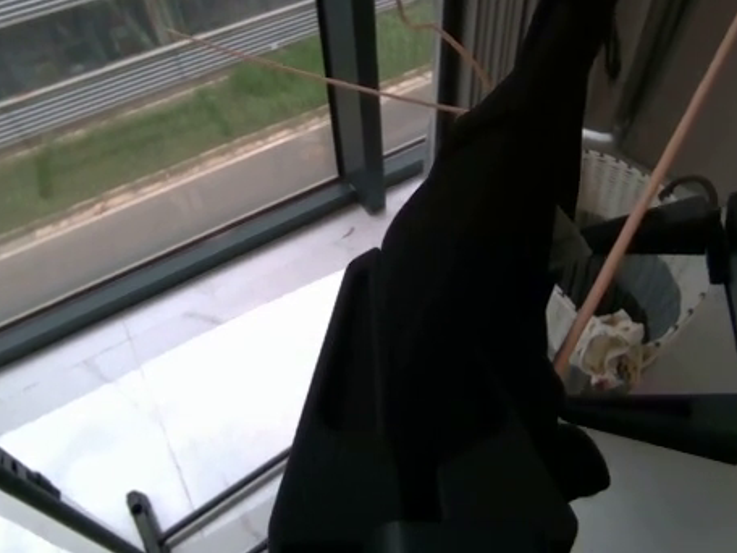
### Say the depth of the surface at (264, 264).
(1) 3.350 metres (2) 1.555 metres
2

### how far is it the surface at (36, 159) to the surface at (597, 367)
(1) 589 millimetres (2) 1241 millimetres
2

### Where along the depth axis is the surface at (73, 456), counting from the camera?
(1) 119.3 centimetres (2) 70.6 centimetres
1

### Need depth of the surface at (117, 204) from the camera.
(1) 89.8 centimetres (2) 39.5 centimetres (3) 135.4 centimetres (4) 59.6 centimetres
3

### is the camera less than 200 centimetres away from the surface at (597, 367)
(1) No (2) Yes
2

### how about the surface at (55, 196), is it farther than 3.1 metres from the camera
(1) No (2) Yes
1

